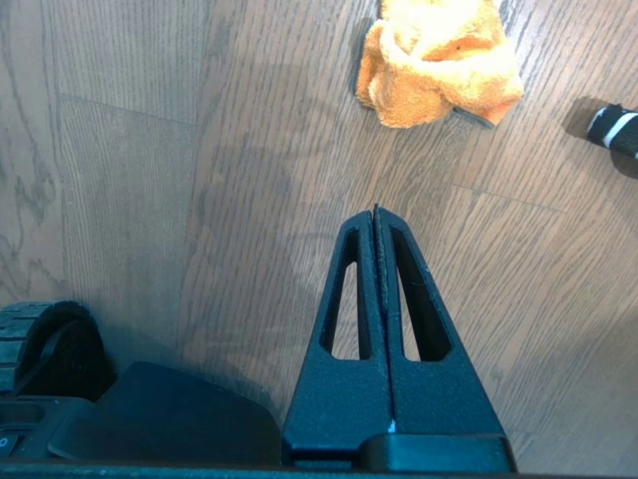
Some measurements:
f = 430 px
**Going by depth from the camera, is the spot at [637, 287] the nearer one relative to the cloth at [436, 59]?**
no

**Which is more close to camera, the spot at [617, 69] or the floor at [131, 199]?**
the spot at [617, 69]

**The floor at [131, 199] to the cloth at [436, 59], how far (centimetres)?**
approximately 32.9 centimetres

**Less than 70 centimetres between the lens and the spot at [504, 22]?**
yes

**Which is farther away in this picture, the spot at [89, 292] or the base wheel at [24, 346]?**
the spot at [89, 292]

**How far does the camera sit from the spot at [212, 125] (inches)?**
approximately 16.4 inches

